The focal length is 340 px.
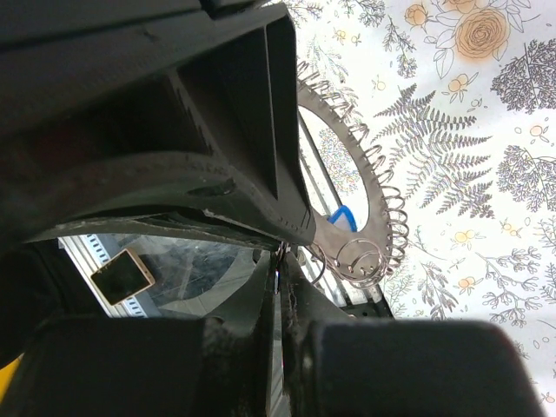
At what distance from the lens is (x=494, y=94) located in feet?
0.989

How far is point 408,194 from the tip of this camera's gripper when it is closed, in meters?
0.261

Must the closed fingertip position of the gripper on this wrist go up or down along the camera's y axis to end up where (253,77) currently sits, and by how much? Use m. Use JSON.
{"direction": "up", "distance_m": 0.054}

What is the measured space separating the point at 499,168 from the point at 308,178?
0.643 ft

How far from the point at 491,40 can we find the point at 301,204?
0.275m

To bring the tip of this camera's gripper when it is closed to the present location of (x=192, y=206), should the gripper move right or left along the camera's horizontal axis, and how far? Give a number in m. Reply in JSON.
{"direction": "left", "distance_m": 0.019}

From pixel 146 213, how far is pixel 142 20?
0.039m

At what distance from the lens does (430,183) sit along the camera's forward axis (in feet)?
1.160

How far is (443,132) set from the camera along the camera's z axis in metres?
0.330

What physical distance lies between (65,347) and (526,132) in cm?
37.2

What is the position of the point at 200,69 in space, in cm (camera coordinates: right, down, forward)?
(-1.9, -3.4, 8.0)

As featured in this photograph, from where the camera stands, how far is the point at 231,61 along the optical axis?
8.7 centimetres

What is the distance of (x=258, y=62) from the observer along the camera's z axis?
8.7 centimetres

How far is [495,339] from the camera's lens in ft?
0.106

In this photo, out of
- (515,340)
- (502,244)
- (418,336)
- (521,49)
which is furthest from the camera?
(515,340)

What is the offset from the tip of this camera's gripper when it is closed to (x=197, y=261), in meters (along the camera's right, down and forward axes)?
(-0.133, 0.061, 0.397)

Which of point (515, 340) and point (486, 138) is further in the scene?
point (515, 340)

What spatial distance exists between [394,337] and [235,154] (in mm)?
68

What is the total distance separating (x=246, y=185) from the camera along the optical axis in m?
0.078

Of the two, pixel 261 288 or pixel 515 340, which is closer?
pixel 261 288

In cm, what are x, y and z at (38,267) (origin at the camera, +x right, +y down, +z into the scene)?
(-59.5, 13.4, 82.5)

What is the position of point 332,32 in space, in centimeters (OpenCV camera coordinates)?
(5.1, -17.9, 33.6)

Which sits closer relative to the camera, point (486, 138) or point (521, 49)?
point (521, 49)

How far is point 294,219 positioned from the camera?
11.9cm

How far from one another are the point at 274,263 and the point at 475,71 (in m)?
0.289

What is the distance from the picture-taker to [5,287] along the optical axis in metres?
0.757

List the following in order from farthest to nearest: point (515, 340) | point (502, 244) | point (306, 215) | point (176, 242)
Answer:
1. point (176, 242)
2. point (515, 340)
3. point (502, 244)
4. point (306, 215)
